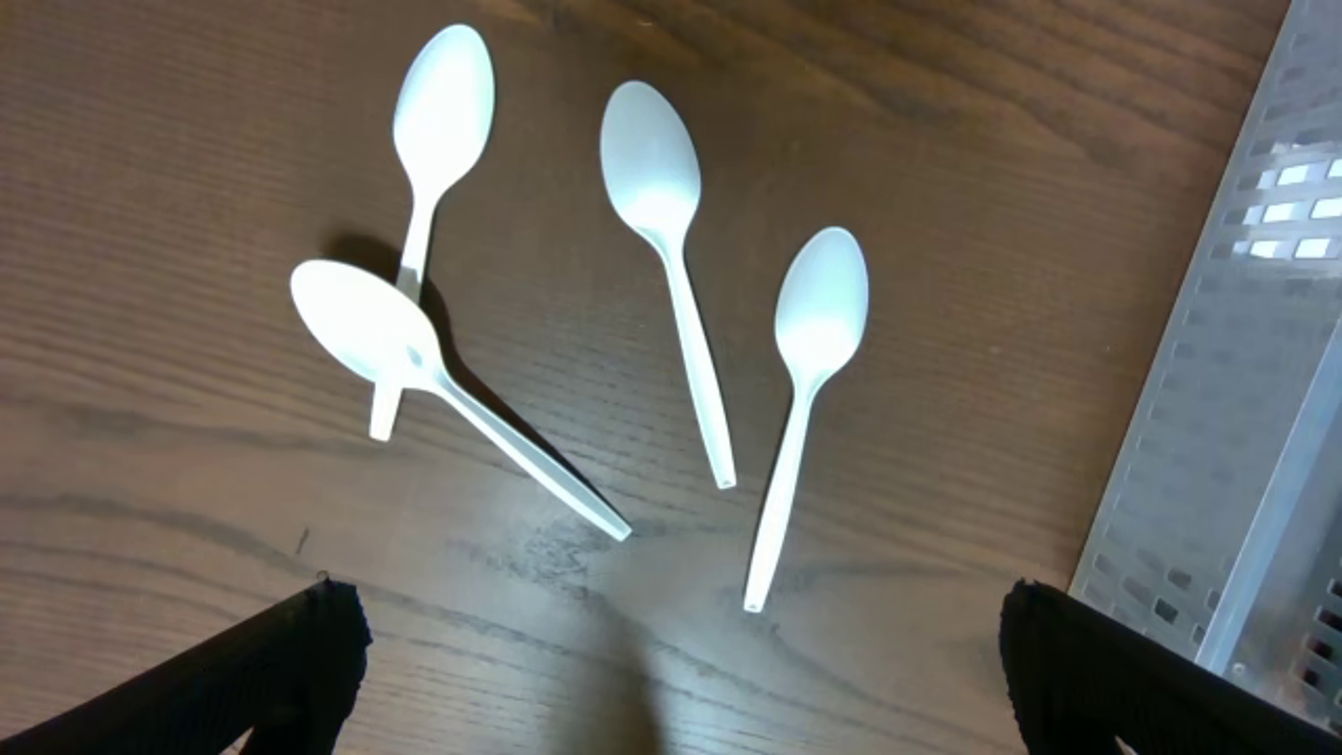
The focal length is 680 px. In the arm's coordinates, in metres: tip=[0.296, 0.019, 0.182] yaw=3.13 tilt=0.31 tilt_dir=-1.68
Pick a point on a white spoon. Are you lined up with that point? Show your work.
White spoon: at (651, 164)
Where the gripper would land: (658, 391)
Error right in the image ≈ -0.004 m
Error up in the image ≈ 0.091 m
Image right, in the arm's axes = (cos(yaw), sin(yaw)) = (cos(3.13), sin(3.13)) = (-1.000, 0.012)
Image up, in the arm's axes = (-sin(yaw), cos(yaw)) = (-0.012, -1.000)
Move = error right * image right + error up * image up = -0.004 * (-1.000, 0.012) + 0.091 * (-0.012, -1.000) = (0.003, -0.091) m
Target = tip + move = (0.296, 0.019) + (0.003, -0.091) = (0.299, -0.072) m
Distance to move = sqrt(0.003^2 + (-0.091)^2) = 0.091 m
Lined up (within 0.02 m)? 0.091 >= 0.02, so no
